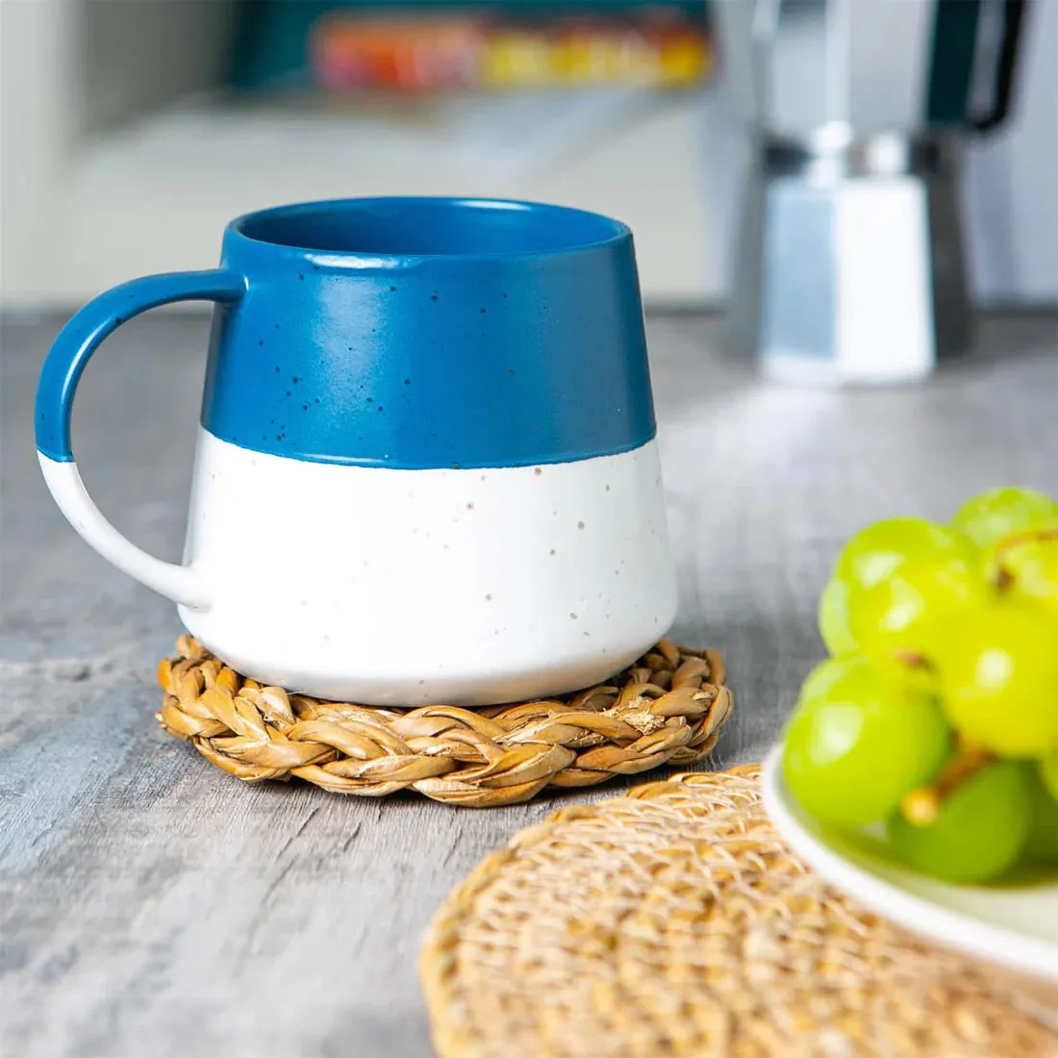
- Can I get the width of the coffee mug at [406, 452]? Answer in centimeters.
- about 12.1 cm
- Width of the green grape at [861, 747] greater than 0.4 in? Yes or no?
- yes
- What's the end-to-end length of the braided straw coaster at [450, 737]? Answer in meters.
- about 0.108 m
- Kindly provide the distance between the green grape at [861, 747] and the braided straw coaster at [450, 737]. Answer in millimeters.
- about 111 mm
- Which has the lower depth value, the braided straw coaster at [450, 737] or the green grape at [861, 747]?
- the green grape
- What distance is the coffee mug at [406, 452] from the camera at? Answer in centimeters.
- about 44.9 cm
